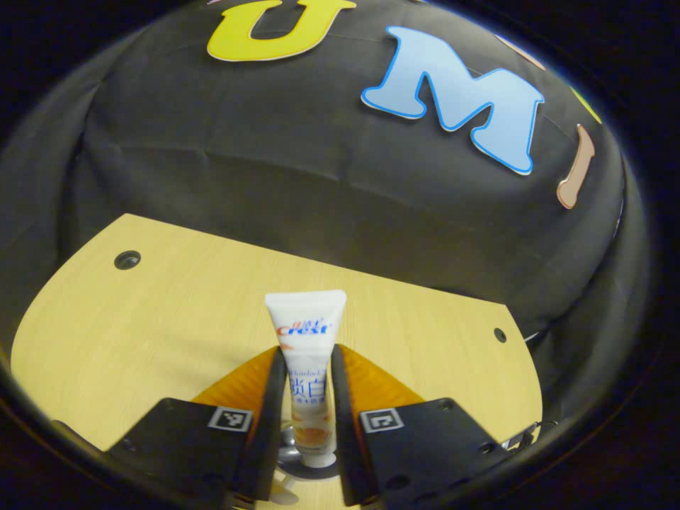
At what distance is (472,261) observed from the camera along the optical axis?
1.760 feet

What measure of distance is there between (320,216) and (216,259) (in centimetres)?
24.2

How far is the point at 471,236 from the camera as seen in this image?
1.639 feet

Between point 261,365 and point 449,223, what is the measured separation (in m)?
0.502

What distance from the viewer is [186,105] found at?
31.1 centimetres

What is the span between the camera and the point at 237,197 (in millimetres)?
448

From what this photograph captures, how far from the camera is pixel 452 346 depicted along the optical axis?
0.414 meters

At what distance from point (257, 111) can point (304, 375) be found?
50.1 cm

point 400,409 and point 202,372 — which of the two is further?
point 202,372

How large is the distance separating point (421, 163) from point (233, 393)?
490 millimetres

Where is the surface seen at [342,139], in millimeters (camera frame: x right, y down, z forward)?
(12, -258, 391)

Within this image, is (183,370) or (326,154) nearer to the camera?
(183,370)

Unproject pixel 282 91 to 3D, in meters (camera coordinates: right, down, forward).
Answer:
(-0.101, -0.379, 0.330)

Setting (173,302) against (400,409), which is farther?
(173,302)

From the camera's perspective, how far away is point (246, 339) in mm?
284

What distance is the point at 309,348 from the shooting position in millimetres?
120

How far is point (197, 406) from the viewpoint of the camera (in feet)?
0.189
